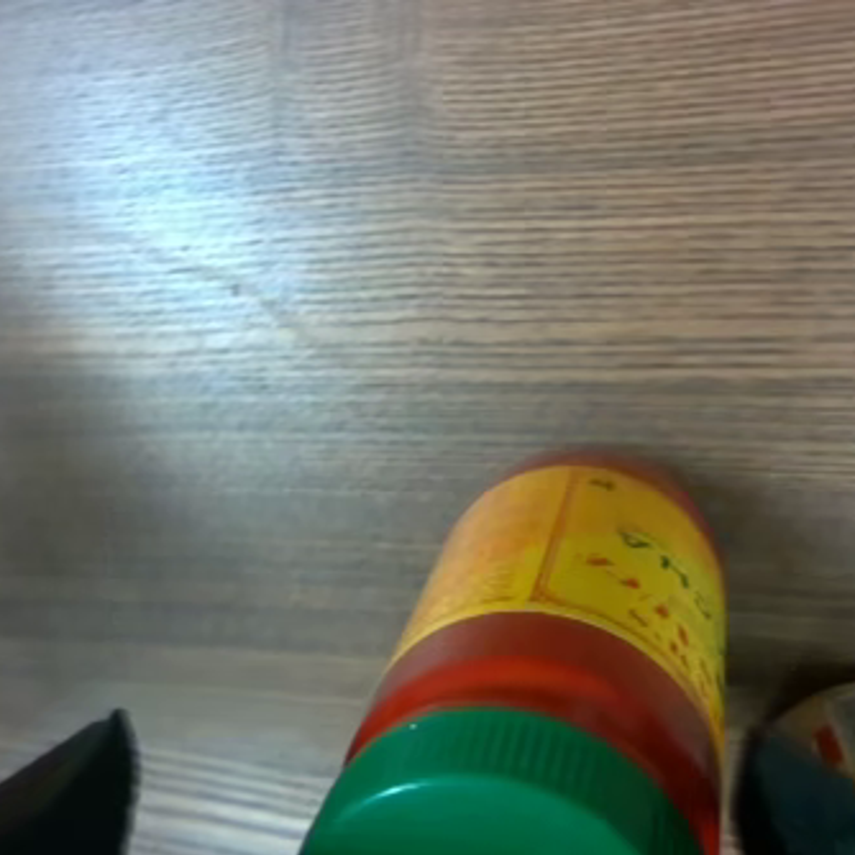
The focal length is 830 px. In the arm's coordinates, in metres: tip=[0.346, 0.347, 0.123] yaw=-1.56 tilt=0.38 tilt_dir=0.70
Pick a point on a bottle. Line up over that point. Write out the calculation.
Bottle: at (526, 797)
Spot straight below the gripper: (433, 762)
Gap right in the image ~ 0.012 m
Gap up in the image ~ 0.002 m
Image right, in the arm's axes = (cos(yaw), sin(yaw)) = (cos(-1.56), sin(-1.56)) = (0.011, -1.000)
Image up, in the arm's axes = (-sin(yaw), cos(yaw)) = (1.000, 0.011)
Move = gap right * image right + gap up * image up = 0.012 * (0.011, -1.000) + 0.002 * (1.000, 0.011) = (0.002, -0.012) m
Goal = tip + move = (0.346, 0.347) + (0.002, -0.012) = (0.348, 0.335) m
Length of the move = sqrt(0.002**2 + (-0.012)**2) = 0.012 m
Lined up to begin with (within 0.02 m)? 0.012 < 0.02, so yes
